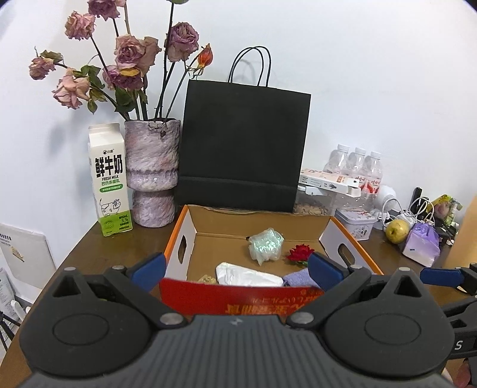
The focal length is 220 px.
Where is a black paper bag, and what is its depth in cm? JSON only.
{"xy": [242, 142], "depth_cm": 44.0}
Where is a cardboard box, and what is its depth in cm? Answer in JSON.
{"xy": [207, 237], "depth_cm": 47.5}
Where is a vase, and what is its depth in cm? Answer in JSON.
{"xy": [151, 143], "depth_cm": 40.8}
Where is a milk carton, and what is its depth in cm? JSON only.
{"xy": [106, 142], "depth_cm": 37.3}
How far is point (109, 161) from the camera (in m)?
0.38
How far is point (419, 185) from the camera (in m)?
0.64
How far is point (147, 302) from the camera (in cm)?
6.7
